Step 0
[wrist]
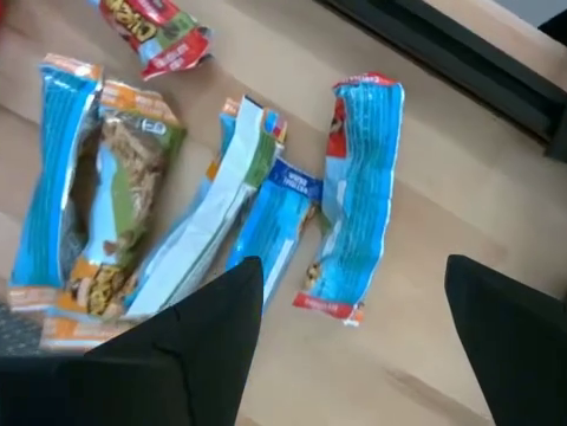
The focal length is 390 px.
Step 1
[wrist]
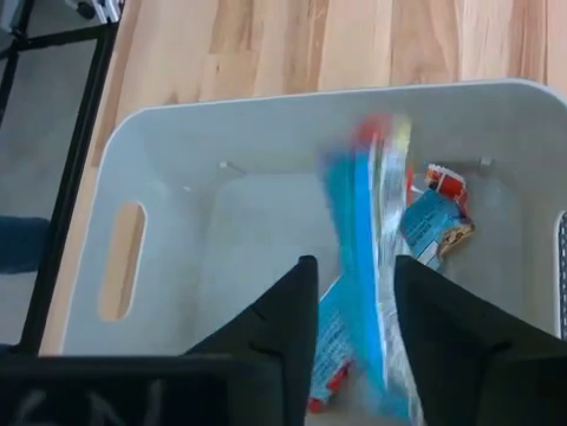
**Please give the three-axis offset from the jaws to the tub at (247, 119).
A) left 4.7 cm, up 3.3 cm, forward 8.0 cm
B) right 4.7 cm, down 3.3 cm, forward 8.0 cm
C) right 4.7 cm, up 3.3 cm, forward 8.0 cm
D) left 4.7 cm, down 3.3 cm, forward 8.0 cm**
A

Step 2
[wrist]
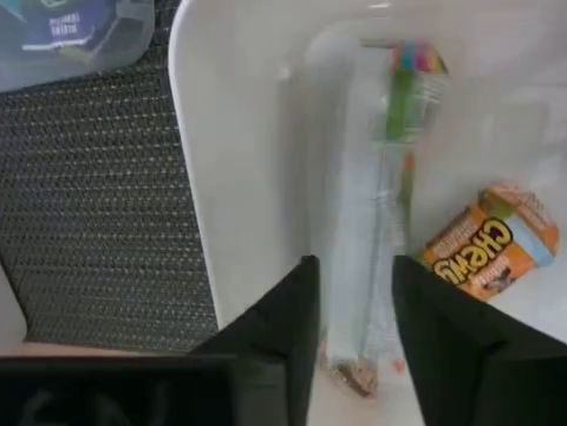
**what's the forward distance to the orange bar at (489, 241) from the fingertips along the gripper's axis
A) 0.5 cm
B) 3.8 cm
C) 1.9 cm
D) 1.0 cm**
B

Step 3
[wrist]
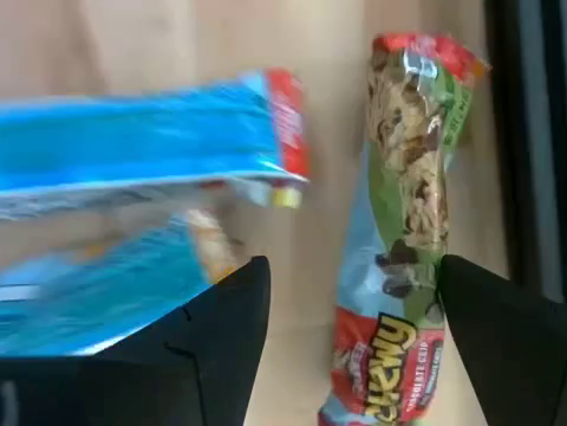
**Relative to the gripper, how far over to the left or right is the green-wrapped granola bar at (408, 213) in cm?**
Right 1.2 cm

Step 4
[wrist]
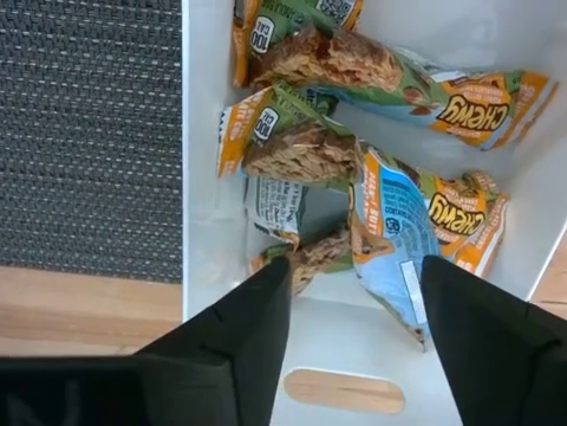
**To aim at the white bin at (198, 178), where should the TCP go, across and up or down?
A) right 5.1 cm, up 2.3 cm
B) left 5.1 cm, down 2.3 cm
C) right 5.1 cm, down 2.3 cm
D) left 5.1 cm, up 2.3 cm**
D

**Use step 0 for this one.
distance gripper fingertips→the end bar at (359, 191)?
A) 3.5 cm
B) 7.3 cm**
B

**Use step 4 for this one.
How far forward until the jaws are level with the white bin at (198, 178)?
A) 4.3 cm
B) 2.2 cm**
B

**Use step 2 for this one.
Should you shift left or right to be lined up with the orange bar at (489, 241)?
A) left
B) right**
B

